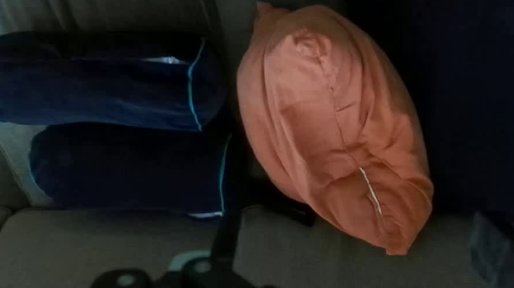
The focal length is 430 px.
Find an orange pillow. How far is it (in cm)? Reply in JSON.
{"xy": [326, 104], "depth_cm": 56.4}
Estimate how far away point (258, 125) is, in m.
0.648
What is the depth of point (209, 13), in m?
0.754
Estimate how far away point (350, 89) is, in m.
0.540
